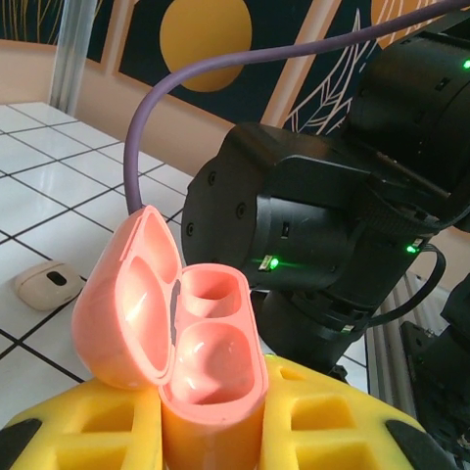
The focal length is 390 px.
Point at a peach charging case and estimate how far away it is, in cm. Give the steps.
Position in the image: (209, 372)
Endpoints: (94, 269), (264, 396)
Apparent size = sqrt((264 - 94)^2 + (396 - 269)^2) = 212 px
Physical size ≈ 4.0 cm
Distance from the camera = focal length * physical size / apparent size = 390 * 4.0 / 212 = 7.4 cm
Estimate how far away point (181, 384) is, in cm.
7.6
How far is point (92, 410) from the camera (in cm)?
6.8
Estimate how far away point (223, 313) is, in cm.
9.7
